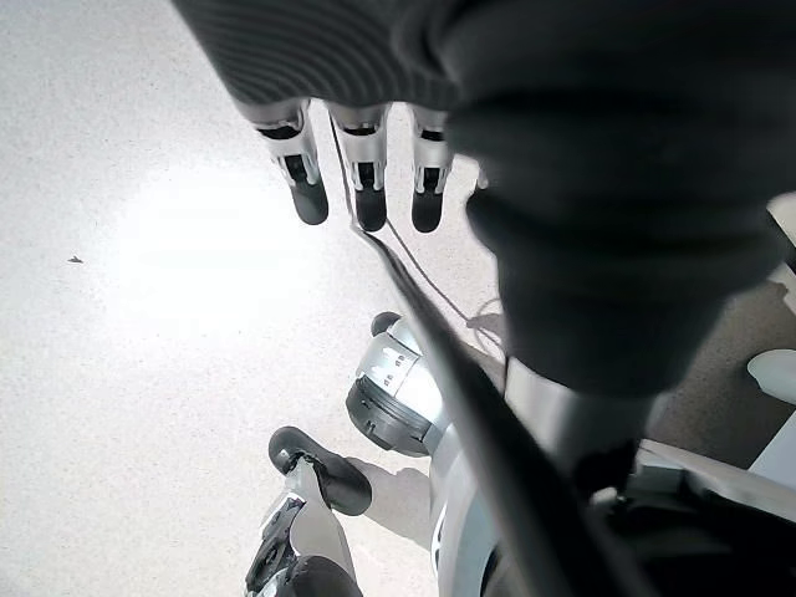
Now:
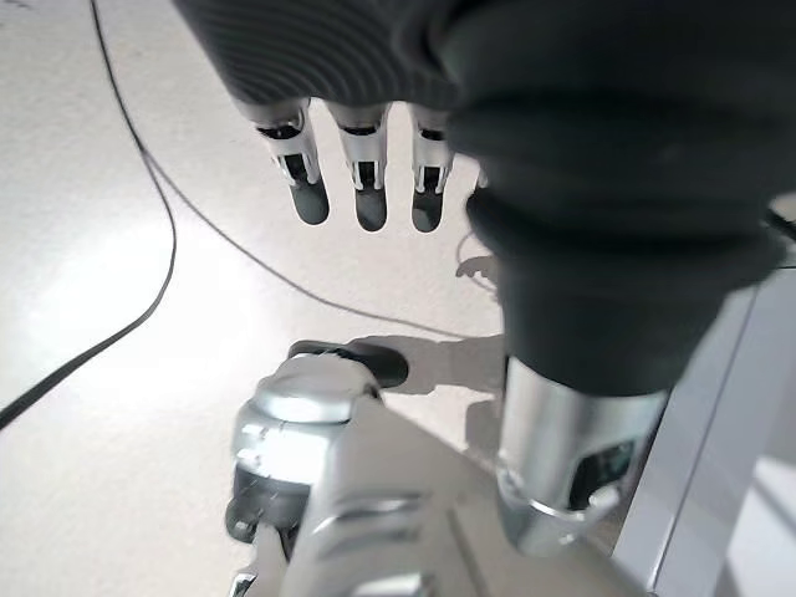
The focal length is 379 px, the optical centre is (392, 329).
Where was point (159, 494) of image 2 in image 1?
[225, 399]
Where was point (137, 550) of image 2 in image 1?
[188, 439]
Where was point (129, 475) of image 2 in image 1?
[208, 373]
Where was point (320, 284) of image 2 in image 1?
[425, 270]
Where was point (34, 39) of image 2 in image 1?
out of view
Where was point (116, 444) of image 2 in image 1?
[207, 342]
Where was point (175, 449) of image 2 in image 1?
[253, 365]
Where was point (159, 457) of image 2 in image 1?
[238, 367]
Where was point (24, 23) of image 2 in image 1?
out of view
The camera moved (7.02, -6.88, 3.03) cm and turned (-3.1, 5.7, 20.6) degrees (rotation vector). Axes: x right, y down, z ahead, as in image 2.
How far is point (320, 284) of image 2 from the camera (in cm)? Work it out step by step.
Same point in image 1: (425, 270)
Lens distortion: small
Corrected for the turn = (425, 270) rotated by (3.1, -5.7, -20.6) degrees = (361, 248)
Shift in x = 361 - 320 = 41 px
Pixels from centre = 361 - 392 = -31 px
Depth = (focal length * move right - pixels from centre * move ahead) / shift = (379 * 7.02 - (-31) * 3.03) / 41 = (2660.58 - (-93.93)) / 41 = 2754.51 / 41 = 67.2 cm
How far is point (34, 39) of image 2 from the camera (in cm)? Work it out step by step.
Same point in image 1: out of view, so can't triangulate
Depth by eye ~ 61.7 cm
